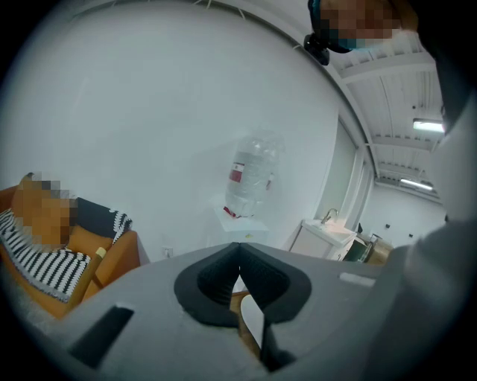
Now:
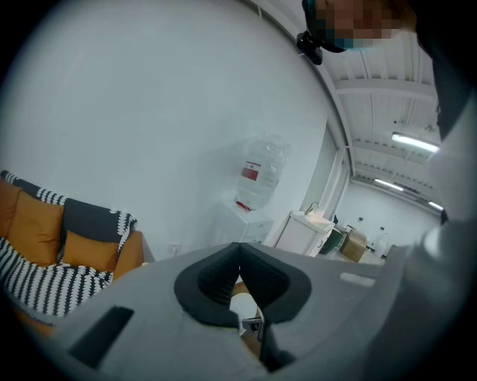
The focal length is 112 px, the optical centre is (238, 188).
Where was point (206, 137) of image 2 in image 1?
[191, 141]
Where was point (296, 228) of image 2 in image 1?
[309, 240]
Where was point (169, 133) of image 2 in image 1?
[157, 140]
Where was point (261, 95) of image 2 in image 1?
[251, 93]
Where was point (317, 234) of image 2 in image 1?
[333, 247]
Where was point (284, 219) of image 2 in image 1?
[295, 229]
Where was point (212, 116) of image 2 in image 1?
[196, 120]
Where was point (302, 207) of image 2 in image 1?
[317, 216]
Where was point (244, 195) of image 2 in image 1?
[229, 199]
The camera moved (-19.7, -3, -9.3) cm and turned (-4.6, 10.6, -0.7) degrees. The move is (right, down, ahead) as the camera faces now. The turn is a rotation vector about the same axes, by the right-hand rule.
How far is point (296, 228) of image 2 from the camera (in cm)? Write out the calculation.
Match in image 1: (309, 240)
Lens distortion: too large to triangulate
Depth by eye ≈ 133.7 cm
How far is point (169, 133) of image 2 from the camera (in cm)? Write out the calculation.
Match in image 1: (157, 140)
Lens distortion: too large to triangulate
Depth by eye ≈ 53.7 cm
